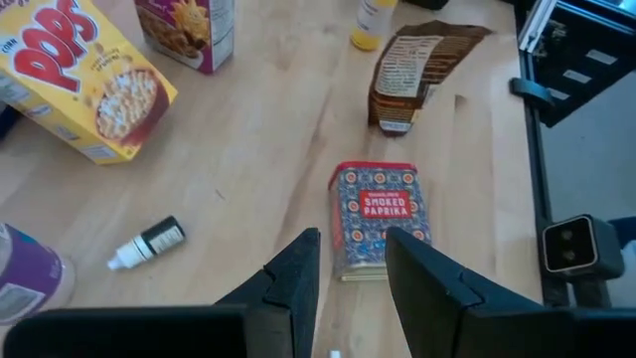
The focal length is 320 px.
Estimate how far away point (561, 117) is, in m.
0.633
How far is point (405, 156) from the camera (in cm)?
31.5
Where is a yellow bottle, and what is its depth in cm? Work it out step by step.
Location: (370, 33)
Edges: (357, 19), (389, 27)
Size in pixels = sqrt((389 - 357)**2 + (27 - 19)**2) = 33 px
True size ~ 3.8 cm
Depth = focal length * true size / size in pixels = 320 * 3.8 / 33 = 36.8 cm
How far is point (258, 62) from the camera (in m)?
0.332
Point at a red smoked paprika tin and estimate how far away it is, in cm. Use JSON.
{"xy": [376, 197], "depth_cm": 23.5}
